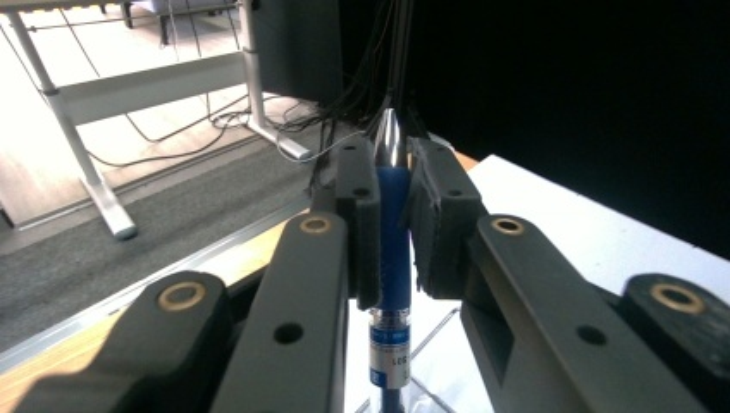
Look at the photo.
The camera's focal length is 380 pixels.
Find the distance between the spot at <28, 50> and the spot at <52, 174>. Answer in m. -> 0.582
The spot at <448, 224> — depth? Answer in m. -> 0.081
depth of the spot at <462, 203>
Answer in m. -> 0.080
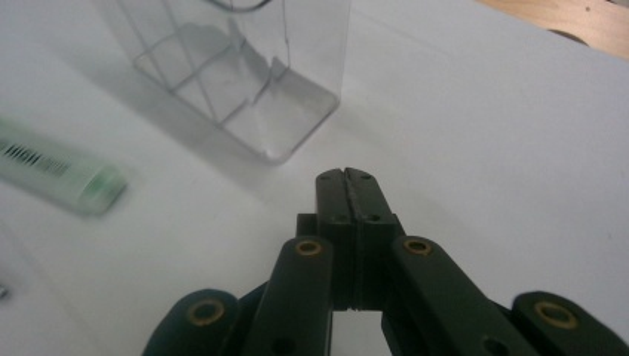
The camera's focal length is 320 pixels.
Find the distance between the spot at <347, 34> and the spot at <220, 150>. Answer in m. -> 0.118
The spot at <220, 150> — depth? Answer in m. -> 0.172
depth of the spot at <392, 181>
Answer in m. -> 0.161
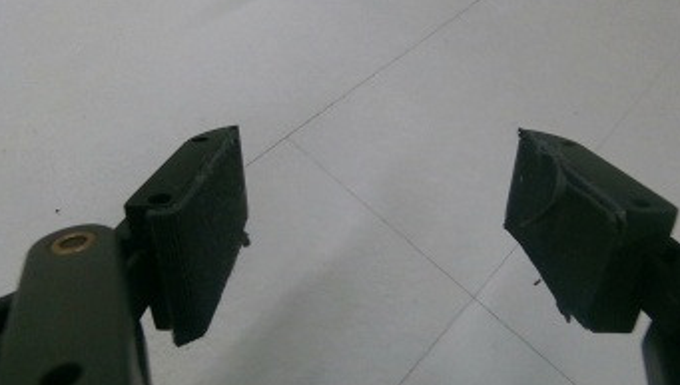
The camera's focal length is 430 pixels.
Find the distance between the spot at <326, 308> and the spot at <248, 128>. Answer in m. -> 0.081
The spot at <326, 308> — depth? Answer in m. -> 0.139
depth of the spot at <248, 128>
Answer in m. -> 0.178
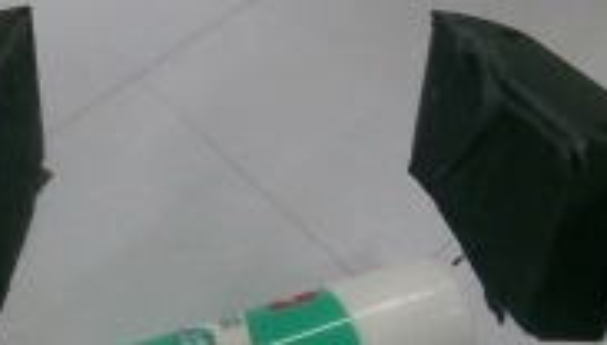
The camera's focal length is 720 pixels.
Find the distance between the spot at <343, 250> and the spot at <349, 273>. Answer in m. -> 0.006
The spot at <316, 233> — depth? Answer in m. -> 0.189
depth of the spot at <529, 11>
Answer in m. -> 0.247
